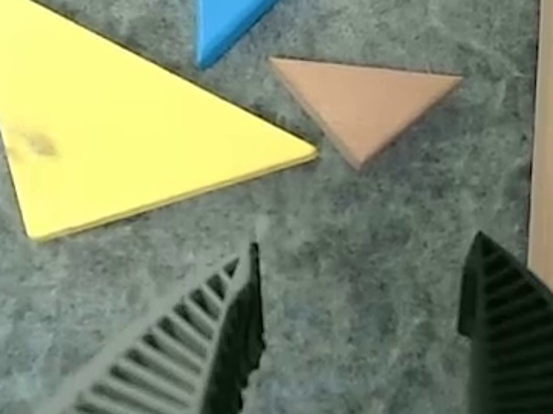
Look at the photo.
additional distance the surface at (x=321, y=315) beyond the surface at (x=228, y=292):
4.4 centimetres.
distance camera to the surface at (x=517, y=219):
15.6 centimetres.
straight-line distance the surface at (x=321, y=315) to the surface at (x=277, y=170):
3.5 centimetres.
